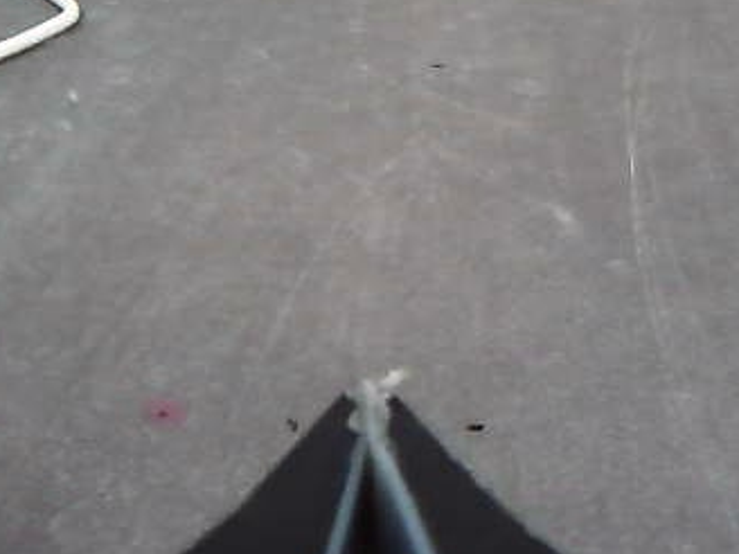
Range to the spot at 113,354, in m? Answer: 0.311 m
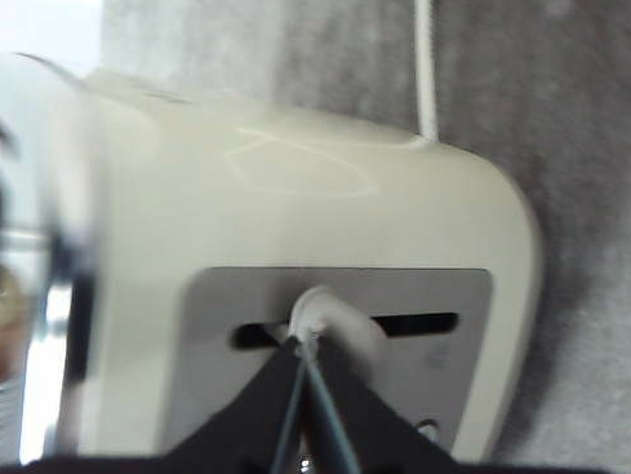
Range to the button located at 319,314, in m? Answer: 0.137 m
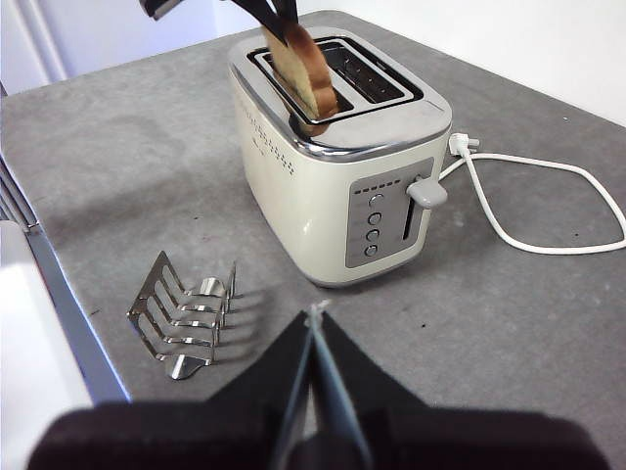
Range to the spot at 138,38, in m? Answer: 1.420 m
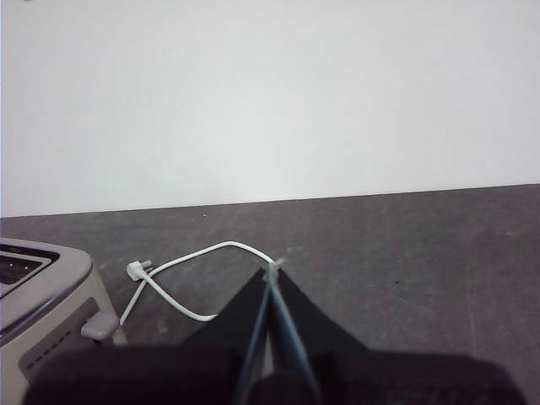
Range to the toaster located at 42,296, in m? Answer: 0.335 m
